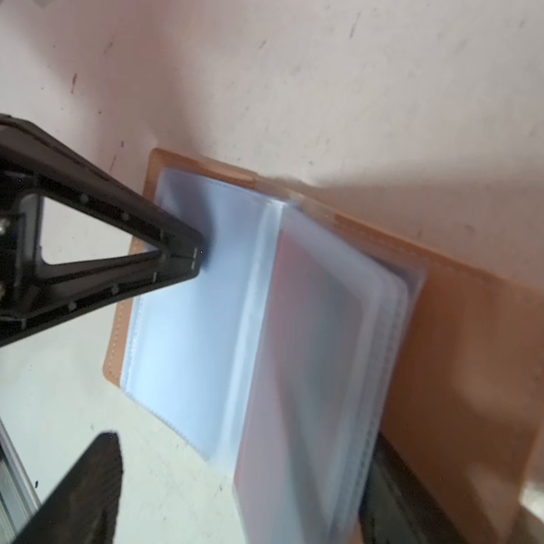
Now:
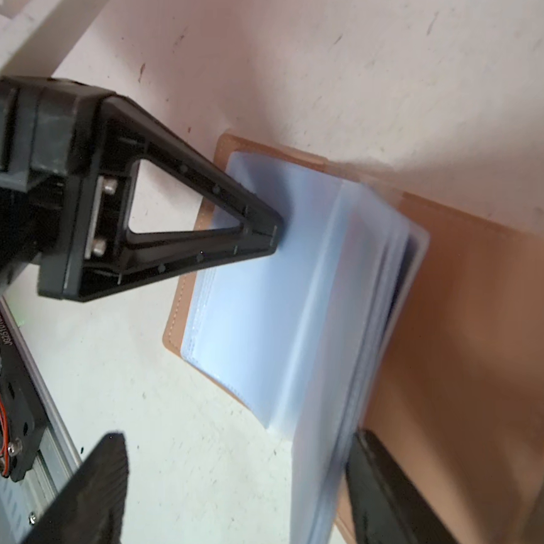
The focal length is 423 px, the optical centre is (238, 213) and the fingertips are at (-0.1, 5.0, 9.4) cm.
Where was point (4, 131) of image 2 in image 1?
out of view
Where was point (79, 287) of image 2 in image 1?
out of view
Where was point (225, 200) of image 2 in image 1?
[137, 227]
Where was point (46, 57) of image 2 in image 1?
out of view
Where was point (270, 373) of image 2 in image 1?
[209, 407]
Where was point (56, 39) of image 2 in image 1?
out of view
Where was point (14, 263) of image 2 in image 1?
out of view
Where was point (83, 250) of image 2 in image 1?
out of view
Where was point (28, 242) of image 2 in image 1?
out of view
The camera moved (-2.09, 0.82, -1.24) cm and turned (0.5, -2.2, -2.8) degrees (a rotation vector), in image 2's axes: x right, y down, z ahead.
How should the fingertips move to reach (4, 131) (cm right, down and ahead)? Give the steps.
In image 1: out of view, so can't triangulate
Estimated depth ≈ 11.0 cm
Right of the camera = (x − centre x) × depth / focal length = (4 − 238) × 11.0 / 423 = -6.1 cm
Down from the camera = (y − centre y) × depth / focal length = (131 − 213) × 11.0 / 423 = -2.1 cm
From the fingertips = (right, down, depth) − fingertips = (-6.1, -2.1, 11.0) − (-0.1, 5.0, 9.4) = (-6.0, -7.1, 1.6) cm
Between the fingers? no
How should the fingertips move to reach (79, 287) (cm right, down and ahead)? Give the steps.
In image 1: out of view, so can't triangulate
Estimated depth ≈ 15.0 cm
Right of the camera ≈ -5.6 cm
Down from the camera ≈ 2.4 cm
From the fingertips = (right, down, depth) − fingertips = (-5.6, 2.4, 15.0) − (-0.1, 5.0, 9.4) = (-5.5, -2.6, 5.6) cm
Between the fingers? no
